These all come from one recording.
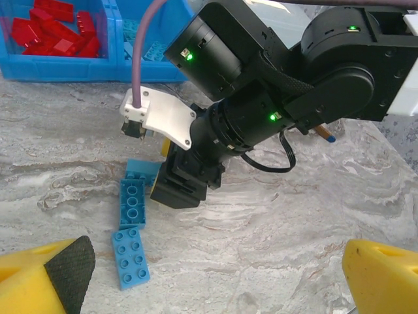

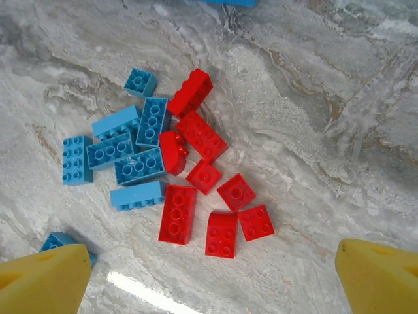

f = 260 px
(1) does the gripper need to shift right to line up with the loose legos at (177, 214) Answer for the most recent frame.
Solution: No.
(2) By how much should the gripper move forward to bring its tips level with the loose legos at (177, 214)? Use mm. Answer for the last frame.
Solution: About 168 mm.
